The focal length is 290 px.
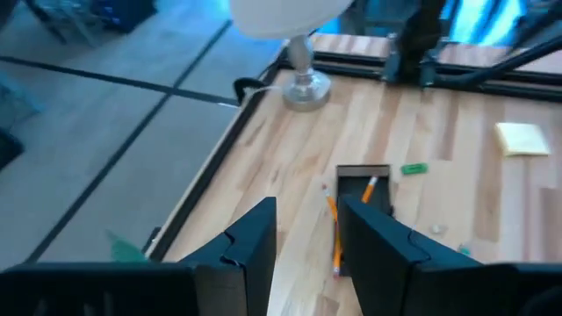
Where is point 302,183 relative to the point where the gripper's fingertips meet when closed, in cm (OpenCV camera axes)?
(3.3, 3.1, 51.3)

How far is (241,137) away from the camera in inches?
28.86

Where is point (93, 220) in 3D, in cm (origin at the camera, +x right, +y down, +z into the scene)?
(-115.3, 36.9, 171.5)

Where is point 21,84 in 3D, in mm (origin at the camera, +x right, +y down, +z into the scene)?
(-2567, -742, 2763)

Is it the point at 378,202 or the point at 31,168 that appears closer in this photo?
the point at 378,202

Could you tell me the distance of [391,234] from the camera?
2.80 inches

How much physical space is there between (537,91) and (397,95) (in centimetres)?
29.2

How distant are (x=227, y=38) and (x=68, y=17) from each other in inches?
64.51

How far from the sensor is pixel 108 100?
237.2cm

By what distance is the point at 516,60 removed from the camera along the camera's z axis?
1.911 feet

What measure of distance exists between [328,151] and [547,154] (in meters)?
0.43

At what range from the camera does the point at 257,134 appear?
0.73m

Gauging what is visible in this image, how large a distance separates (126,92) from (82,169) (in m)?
0.76

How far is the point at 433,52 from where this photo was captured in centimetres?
65.8

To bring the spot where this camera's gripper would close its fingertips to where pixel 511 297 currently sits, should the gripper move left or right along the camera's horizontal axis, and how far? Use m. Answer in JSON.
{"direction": "right", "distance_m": 0.019}

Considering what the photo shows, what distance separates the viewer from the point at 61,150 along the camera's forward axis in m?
2.12

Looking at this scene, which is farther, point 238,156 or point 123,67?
point 123,67

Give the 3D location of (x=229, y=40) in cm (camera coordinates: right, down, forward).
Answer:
(-48.2, -108.2, 256.5)

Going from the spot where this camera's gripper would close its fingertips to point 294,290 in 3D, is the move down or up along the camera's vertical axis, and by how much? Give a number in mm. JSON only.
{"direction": "down", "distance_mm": 211}

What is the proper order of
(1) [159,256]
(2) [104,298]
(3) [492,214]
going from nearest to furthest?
(2) [104,298] → (3) [492,214] → (1) [159,256]

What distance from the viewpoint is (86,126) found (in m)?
2.23

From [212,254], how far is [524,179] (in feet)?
2.20

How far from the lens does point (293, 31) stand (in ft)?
1.68

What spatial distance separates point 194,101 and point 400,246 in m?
2.27

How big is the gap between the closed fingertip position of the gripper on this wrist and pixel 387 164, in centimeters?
50.0

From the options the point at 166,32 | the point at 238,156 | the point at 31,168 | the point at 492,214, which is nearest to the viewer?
the point at 492,214
